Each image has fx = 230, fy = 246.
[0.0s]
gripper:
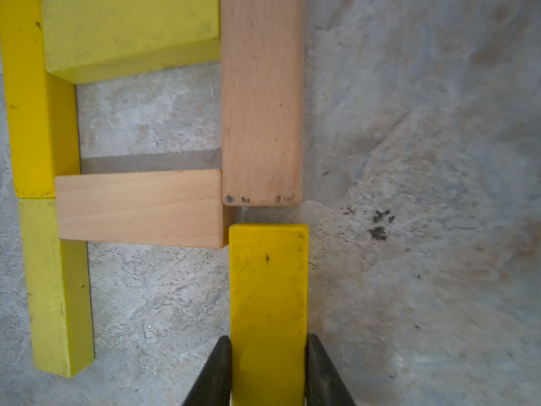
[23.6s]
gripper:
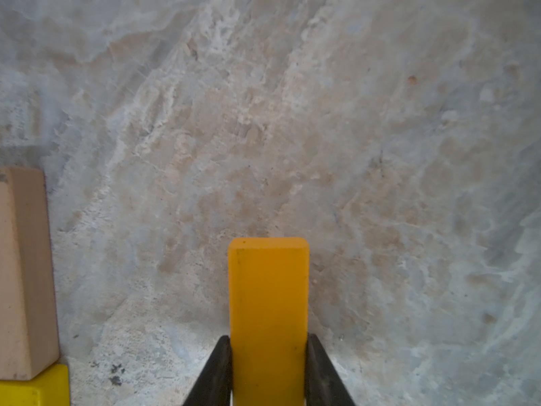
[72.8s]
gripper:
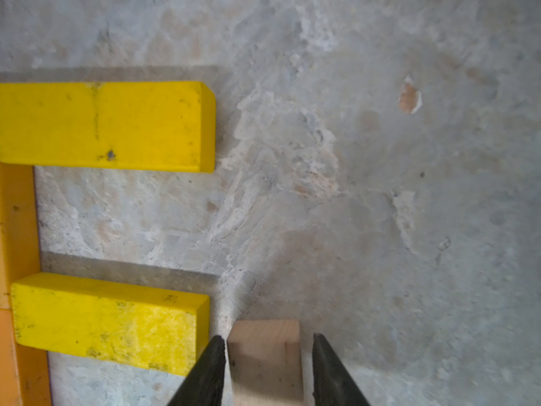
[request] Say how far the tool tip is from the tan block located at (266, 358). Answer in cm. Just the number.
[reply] 0.9
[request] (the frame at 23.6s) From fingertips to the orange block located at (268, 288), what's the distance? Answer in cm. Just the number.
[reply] 3.0
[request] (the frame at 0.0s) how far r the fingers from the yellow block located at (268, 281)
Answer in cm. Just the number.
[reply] 3.4
